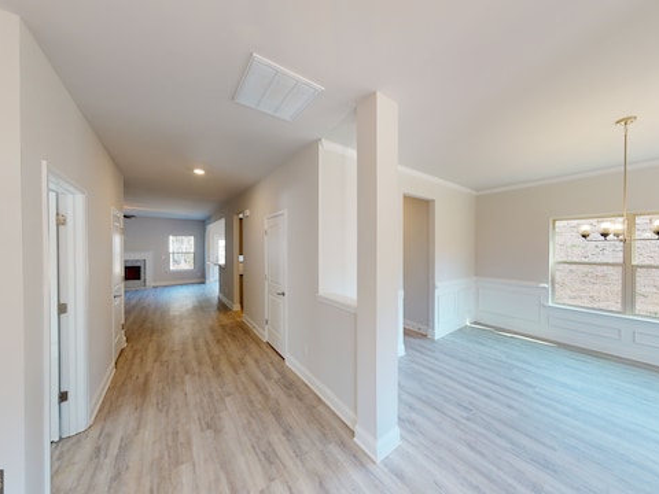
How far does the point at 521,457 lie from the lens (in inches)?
65.7

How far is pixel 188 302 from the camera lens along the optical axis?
302 inches

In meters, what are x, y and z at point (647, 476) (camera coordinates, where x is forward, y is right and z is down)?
(1.39, 2.11, 1.52)

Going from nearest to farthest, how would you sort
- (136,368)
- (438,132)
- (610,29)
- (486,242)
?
(610,29), (438,132), (136,368), (486,242)

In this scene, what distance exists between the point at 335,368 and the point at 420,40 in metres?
2.54

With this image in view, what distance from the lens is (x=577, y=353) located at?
3.17 m

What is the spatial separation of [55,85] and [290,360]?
3.06 m

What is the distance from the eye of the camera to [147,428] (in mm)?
2417

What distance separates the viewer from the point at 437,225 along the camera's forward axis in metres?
4.08

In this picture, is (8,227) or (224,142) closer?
(8,227)

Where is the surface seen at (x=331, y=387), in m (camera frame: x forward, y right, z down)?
(2.50, 0.07, 1.34)

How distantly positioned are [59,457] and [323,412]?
1846 millimetres

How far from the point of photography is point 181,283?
1142 centimetres

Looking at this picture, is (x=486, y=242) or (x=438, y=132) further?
(x=486, y=242)

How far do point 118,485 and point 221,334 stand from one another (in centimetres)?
296

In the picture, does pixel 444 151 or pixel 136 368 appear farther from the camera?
pixel 136 368

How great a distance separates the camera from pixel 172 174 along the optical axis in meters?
4.54

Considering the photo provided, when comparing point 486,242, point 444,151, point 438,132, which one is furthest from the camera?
point 486,242

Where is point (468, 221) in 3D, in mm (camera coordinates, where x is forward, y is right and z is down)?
(4630, 2739, -488)

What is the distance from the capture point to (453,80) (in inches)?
64.6

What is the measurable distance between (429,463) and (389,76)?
8.70 ft

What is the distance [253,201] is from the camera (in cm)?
492

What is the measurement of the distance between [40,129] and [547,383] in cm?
459
